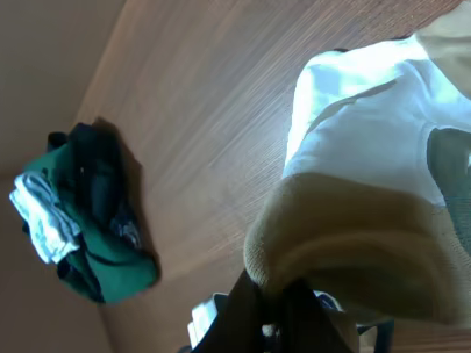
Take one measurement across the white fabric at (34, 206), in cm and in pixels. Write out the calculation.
Real size ≈ 14.0 cm
Endpoints: (16, 179), (67, 252)
Apparent size = √((67 − 16)² + (252 − 179)²) = 89 px
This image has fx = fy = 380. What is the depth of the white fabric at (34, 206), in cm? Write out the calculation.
Distance from the camera = focal length × real size ÷ apparent size = 380 × 14.0 ÷ 89 = 59.8 cm
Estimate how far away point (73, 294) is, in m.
0.891
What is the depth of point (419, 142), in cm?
19.9
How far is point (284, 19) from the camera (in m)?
0.336
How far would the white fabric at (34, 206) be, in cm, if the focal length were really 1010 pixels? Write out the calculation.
Distance from the camera = focal length × real size ÷ apparent size = 1010 × 14.0 ÷ 89 = 158.9 cm
